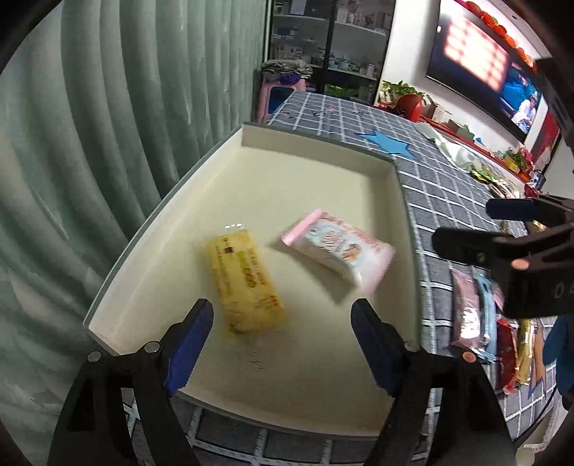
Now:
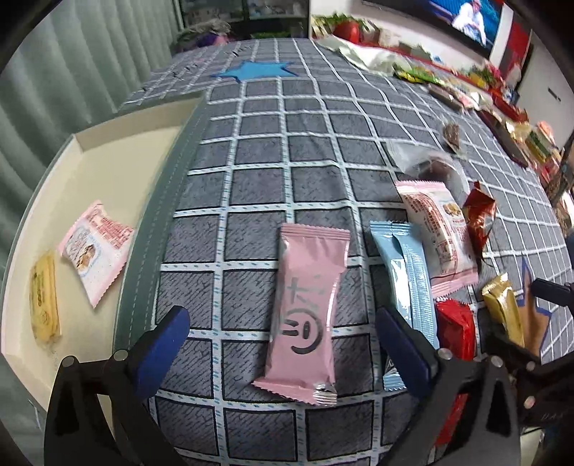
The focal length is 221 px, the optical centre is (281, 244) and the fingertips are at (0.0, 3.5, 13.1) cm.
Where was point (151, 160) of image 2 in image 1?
[353, 194]
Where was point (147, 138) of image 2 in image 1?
[330, 170]
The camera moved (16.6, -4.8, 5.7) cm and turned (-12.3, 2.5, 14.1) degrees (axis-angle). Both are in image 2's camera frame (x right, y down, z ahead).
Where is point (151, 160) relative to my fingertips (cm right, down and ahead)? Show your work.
Same point in image 1: (353, 194)
Lens distortion: too large to triangulate
Depth by eye: about 16.2 cm
Right of the camera: about -11.6 cm
Down from the camera: about -7.6 cm
Offset = (right, down, depth) - fingertips = (-11.6, -7.6, 16.2) - (0.0, 3.5, 13.1) = (-11.6, -11.1, 3.1) cm
Between the fingers? no
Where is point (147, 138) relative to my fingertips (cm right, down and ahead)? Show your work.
Same point in image 1: (330, 170)
Lens distortion: too large to triangulate
Depth by eye: about 17.8 cm
Right of the camera: about -13.8 cm
Down from the camera: about -10.9 cm
Offset = (right, down, depth) - fingertips = (-13.8, -10.9, 17.8) - (0.0, 3.5, 13.1) = (-13.8, -14.4, 4.7) cm
Between the fingers? no
